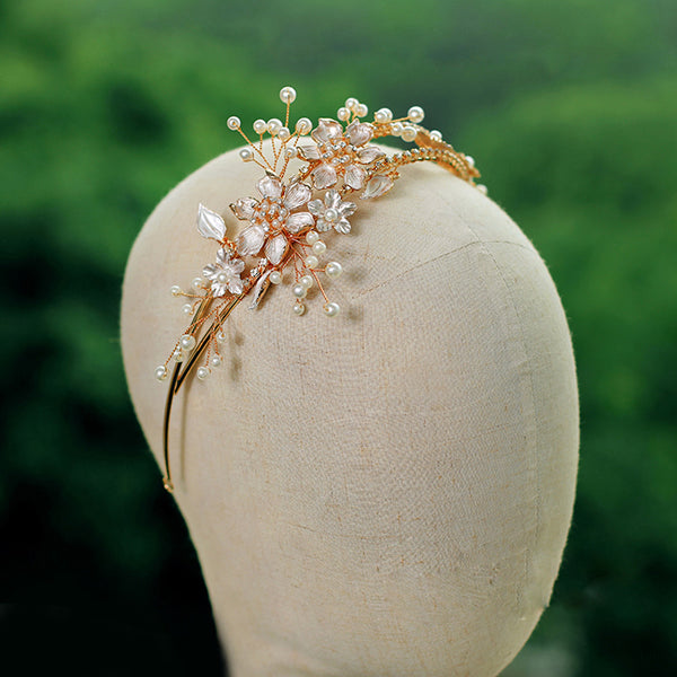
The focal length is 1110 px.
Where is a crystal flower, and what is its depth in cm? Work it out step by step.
Location: (272, 218)
Edge pixels: (246, 255), (296, 182)
Size in the image = sqrt((296 - 246)**2 + (255 - 182)**2) = 88 px
True size ~ 3.4 cm
Distance = focal length * true size / size in the image = 1110 * 3.4 / 88 = 42.9 cm
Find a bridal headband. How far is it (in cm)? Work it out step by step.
Location: (295, 222)
Edge pixels: (156, 375), (413, 107)
Size in the image = sqrt((413 - 156)**2 + (375 - 107)**2) = 371 px
True size ~ 14.5 cm
Distance = focal length * true size / size in the image = 1110 * 14.5 / 371 = 43.4 cm
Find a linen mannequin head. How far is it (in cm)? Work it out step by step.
Location: (370, 437)
Edge pixels: (235, 152), (415, 676)
Size in the image = sqrt((415 - 235)**2 + (676 - 152)**2) = 554 px
True size ~ 21.4 cm
Distance = focal length * true size / size in the image = 1110 * 21.4 / 554 = 42.9 cm
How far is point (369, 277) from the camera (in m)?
0.419
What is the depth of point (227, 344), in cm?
43.3
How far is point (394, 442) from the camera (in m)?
0.414
